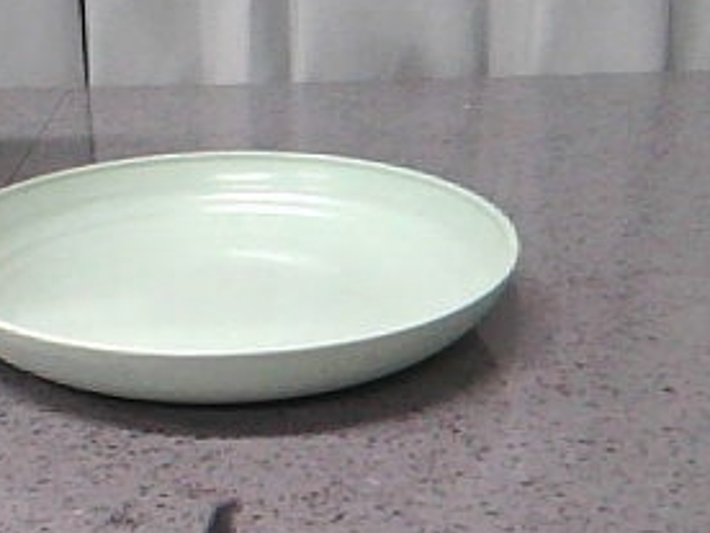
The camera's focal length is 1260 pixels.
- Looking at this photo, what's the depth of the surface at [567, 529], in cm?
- approx. 31.4 cm
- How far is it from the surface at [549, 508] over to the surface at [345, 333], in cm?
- approx. 10.6 cm
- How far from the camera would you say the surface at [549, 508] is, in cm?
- approx. 32.3 cm
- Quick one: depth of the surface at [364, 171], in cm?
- approx. 49.8 cm
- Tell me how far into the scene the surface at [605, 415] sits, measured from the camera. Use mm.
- approx. 371 mm
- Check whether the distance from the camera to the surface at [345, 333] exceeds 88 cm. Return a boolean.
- false
